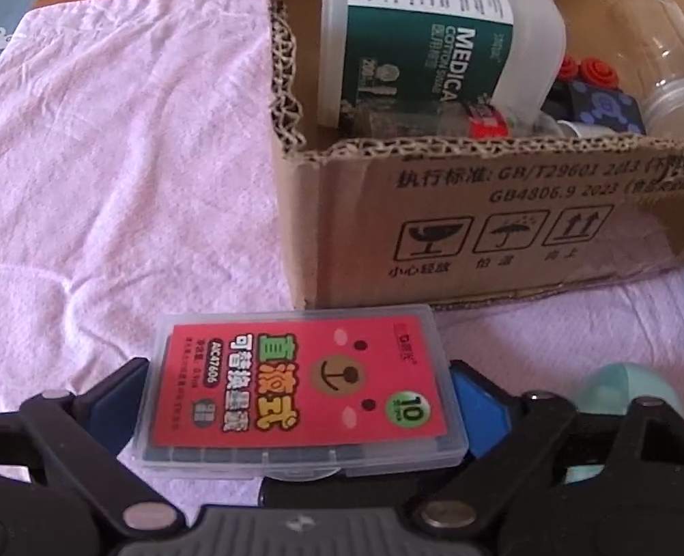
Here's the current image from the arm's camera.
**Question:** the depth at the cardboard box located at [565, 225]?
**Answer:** Roughly 14.3 cm from the viewpoint.

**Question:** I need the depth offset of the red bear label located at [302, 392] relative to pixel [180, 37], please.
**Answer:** Depth difference is -12.2 cm.

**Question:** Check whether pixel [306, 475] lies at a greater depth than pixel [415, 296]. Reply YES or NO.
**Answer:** NO

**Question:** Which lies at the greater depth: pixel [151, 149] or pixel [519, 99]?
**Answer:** Pixel [151, 149] is the farther one.

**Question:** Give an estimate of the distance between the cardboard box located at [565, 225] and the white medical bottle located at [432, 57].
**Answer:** ~6.8 cm

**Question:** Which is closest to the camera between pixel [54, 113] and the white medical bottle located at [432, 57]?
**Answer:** The white medical bottle located at [432, 57] is nearer the lens.

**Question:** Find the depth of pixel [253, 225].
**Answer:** Roughly 18.9 cm from the viewpoint.

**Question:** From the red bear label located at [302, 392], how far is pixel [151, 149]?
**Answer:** They're about 13.5 cm apart.

